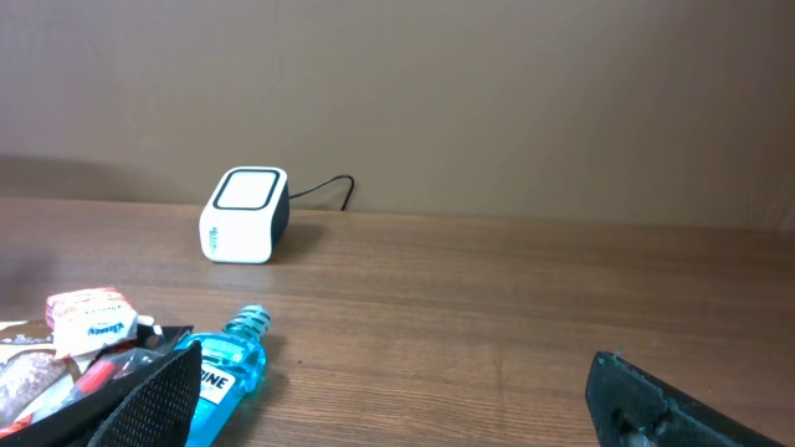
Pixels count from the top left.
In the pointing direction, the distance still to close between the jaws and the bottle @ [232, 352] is 6.4 in.
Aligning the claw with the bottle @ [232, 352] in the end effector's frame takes 4.8 in left and 5.7 in down.
